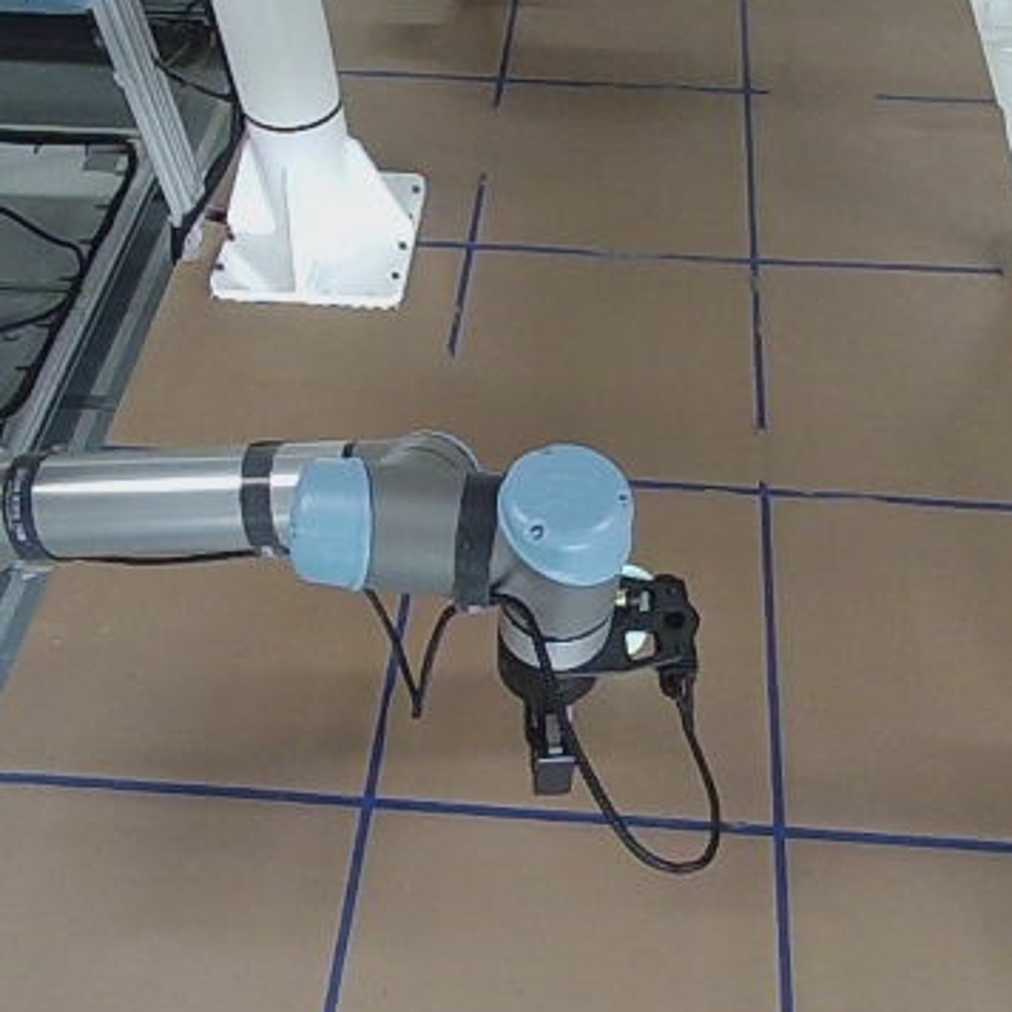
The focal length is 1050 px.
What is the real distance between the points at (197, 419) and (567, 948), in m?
0.768
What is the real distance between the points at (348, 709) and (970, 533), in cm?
72.6
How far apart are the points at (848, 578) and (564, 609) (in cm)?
64.4
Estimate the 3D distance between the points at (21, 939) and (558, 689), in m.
0.613
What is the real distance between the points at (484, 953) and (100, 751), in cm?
43.8
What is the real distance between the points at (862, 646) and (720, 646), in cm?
15.1
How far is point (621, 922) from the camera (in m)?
0.960
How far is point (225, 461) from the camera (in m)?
0.724
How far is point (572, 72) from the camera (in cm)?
173.4
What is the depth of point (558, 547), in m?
0.563
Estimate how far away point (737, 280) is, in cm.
144.8
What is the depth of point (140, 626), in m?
1.133
